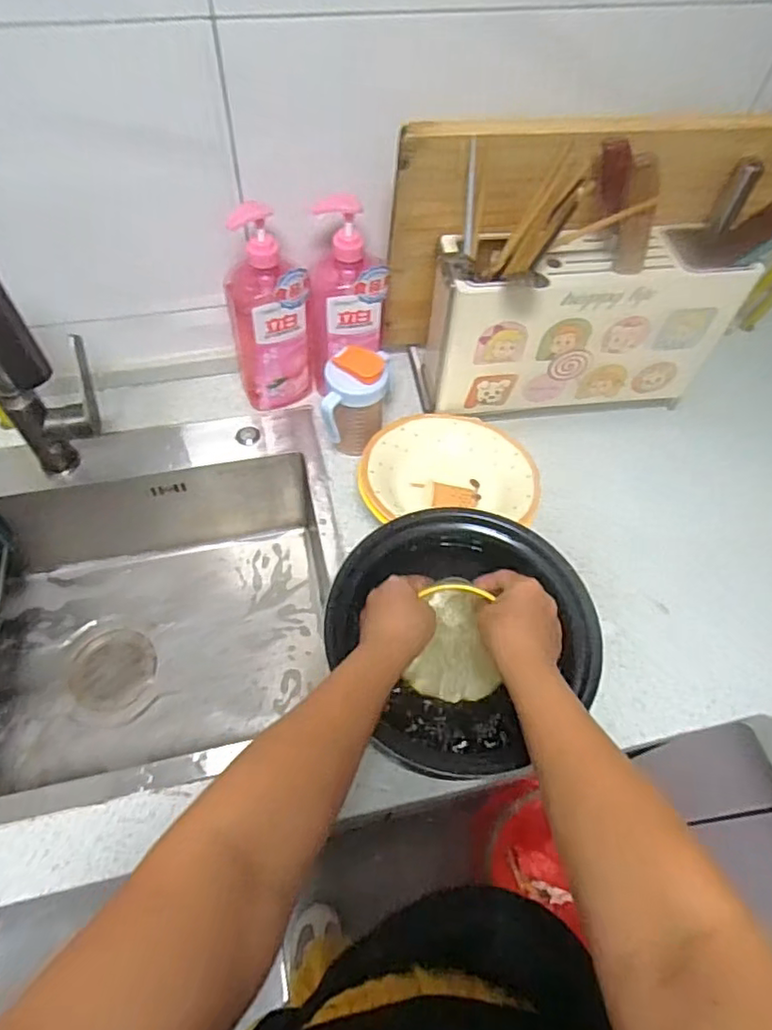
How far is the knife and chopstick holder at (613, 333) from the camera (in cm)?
73.7
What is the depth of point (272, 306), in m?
0.694
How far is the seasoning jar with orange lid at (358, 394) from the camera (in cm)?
73.3
